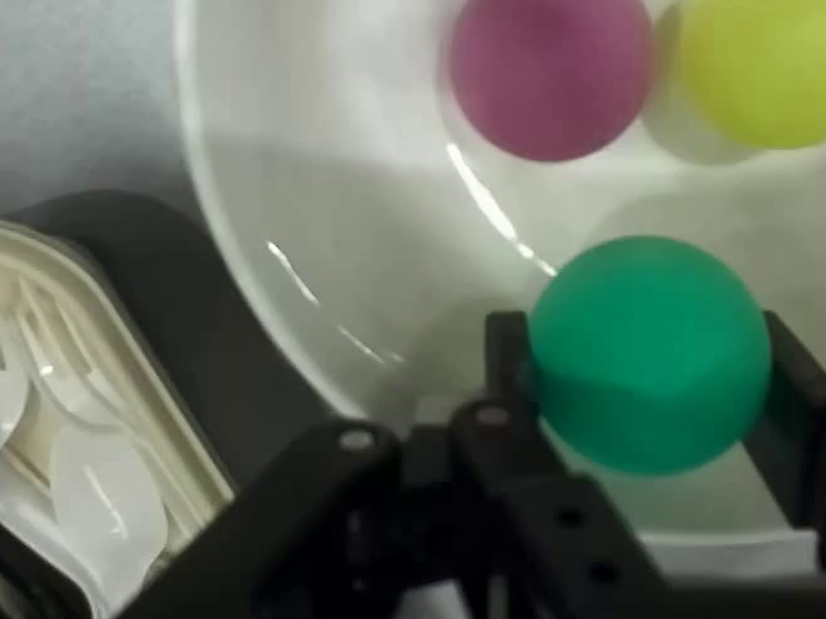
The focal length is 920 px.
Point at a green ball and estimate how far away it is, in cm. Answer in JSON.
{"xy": [650, 346], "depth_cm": 14.3}
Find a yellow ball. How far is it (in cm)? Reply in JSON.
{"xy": [790, 50], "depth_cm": 17.0}
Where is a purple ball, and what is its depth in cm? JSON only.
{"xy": [549, 59], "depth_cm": 18.2}
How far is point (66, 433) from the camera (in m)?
0.26
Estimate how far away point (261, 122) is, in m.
0.17
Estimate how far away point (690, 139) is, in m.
0.22
